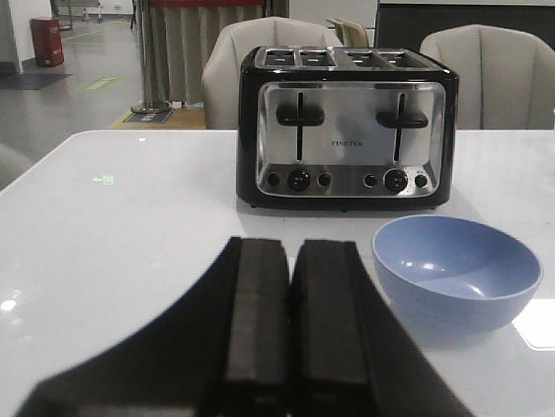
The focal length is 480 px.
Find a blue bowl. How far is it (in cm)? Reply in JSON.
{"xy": [457, 272], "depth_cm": 45.4}
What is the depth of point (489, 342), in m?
0.39
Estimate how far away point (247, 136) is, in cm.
56.5
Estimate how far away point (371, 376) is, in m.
0.07
